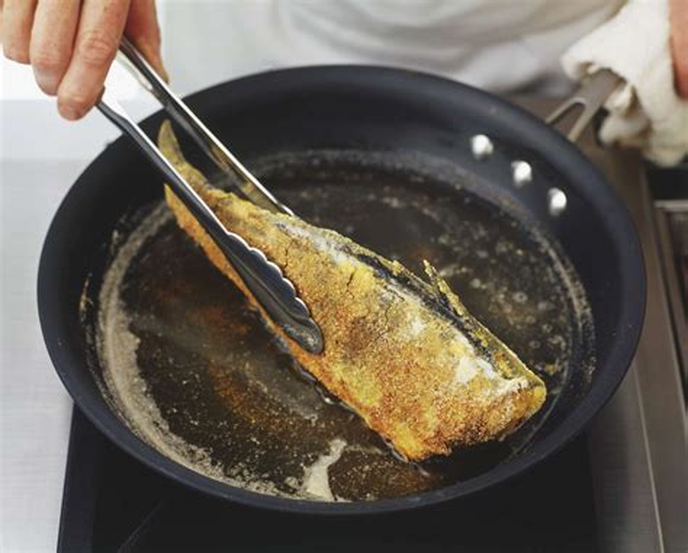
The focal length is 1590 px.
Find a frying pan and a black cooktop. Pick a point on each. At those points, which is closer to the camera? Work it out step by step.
Frying pan: at (365, 127), depth ≈ 91.1 cm
Black cooktop: at (228, 527), depth ≈ 75.6 cm
Depths: 75.6 < 91.1
Closer to the camera: black cooktop
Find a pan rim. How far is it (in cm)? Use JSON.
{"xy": [408, 501], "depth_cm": 70.5}
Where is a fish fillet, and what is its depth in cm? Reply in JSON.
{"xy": [379, 330], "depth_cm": 76.4}
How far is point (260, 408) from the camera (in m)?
0.789
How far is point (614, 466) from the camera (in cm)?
79.8
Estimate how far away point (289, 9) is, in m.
0.992
